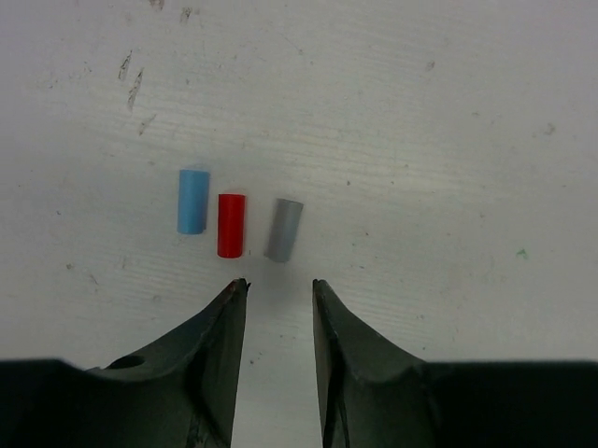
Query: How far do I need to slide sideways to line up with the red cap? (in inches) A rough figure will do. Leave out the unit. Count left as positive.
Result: 1
